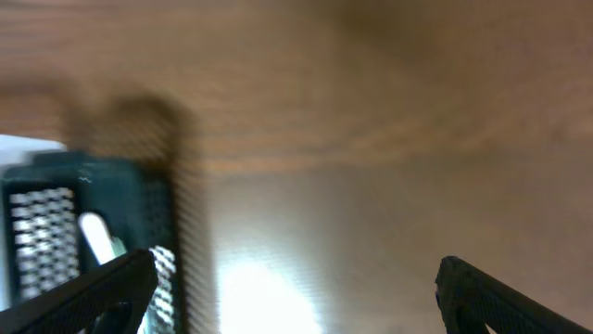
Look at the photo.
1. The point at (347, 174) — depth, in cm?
Depth: 32 cm.
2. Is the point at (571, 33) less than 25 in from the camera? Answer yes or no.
yes
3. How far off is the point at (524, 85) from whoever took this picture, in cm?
Around 31 cm.
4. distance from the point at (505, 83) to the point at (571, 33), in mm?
My estimate is 79 mm.
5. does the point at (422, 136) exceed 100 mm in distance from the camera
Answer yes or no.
yes
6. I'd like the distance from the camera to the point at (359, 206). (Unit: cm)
32 cm from the camera.
